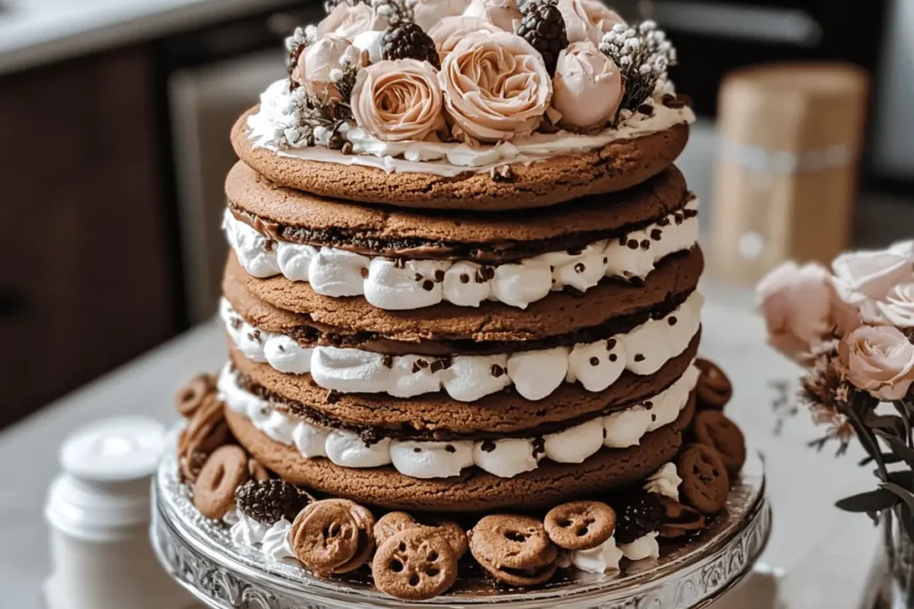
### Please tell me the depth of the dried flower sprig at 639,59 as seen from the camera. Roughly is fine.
The camera is 718 millimeters from the dried flower sprig at 639,59.

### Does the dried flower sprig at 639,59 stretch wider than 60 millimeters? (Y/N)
N.

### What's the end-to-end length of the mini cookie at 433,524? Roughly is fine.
My estimate is 34 millimeters.

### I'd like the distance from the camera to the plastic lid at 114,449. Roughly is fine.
It's about 860 millimeters away.

